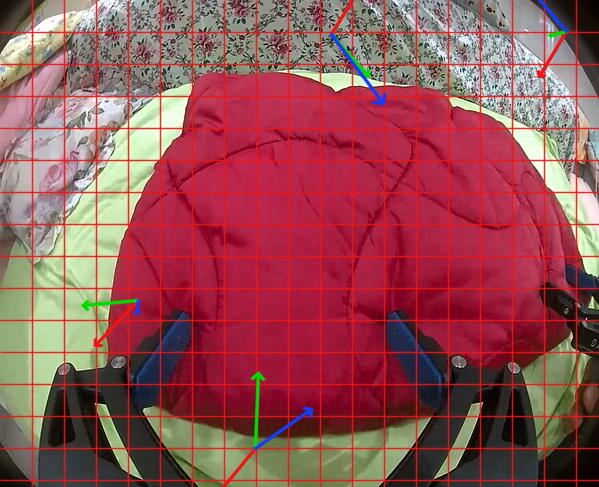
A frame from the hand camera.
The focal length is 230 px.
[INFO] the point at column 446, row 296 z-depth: 87 mm
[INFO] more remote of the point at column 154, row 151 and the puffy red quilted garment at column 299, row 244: The point at column 154, row 151
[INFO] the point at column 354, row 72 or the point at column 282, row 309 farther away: The point at column 354, row 72
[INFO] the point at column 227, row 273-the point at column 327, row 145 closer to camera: The point at column 227, row 273
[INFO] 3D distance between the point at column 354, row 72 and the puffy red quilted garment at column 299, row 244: 481 mm
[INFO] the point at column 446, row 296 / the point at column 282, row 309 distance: 76 mm
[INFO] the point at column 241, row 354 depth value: 87 mm
